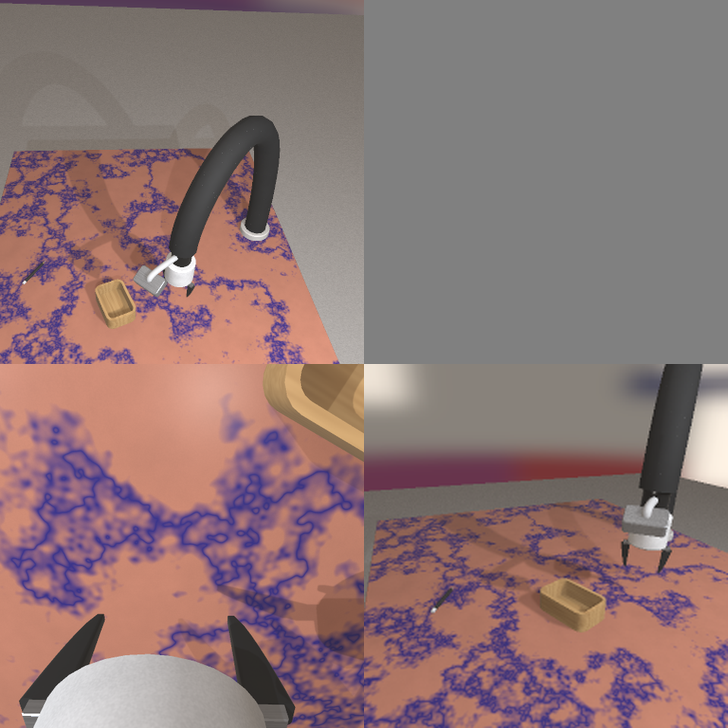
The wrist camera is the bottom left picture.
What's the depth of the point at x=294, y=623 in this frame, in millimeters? roughly 229 millimeters
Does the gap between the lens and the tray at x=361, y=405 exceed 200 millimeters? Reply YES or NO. NO
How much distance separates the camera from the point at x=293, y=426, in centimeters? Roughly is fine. roughly 17 centimeters
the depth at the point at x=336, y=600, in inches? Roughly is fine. roughly 9 inches
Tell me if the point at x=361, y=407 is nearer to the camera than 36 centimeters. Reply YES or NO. YES
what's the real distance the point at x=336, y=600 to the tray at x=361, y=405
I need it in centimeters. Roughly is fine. roughly 13 centimeters
